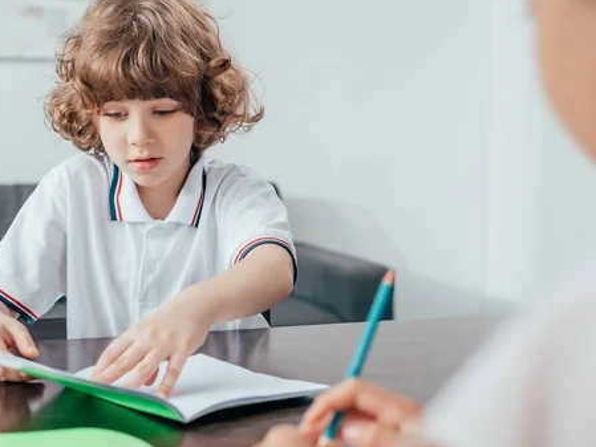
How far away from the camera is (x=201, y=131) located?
161 centimetres

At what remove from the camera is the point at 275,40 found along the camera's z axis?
3.72m

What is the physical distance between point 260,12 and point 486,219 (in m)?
1.18

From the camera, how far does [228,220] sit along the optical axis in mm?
1572

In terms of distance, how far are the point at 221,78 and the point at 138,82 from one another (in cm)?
19

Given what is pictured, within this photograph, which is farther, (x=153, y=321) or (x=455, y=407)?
(x=153, y=321)

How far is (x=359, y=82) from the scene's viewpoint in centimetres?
384

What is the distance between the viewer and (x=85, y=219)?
5.18 ft

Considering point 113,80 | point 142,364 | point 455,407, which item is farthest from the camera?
point 113,80

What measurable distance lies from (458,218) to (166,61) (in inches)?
105

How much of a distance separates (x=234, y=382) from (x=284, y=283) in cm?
38

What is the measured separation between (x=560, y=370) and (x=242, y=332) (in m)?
1.05

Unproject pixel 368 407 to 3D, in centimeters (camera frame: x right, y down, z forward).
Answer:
(5, 12, 69)

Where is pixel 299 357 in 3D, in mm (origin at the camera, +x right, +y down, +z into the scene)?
(2, 158, 1211)

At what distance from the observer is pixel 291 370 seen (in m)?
1.14

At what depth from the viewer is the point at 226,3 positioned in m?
3.67

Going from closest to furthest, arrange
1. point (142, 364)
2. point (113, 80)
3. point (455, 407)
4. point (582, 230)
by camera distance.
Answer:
point (455, 407), point (142, 364), point (113, 80), point (582, 230)

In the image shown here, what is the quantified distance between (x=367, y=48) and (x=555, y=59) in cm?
353

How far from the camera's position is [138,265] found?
5.19 feet

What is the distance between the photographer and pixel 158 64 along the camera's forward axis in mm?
1454

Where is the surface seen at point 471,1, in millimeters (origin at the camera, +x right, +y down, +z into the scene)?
(666, -849, 3920)

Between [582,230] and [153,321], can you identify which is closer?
[153,321]

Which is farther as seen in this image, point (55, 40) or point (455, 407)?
point (55, 40)
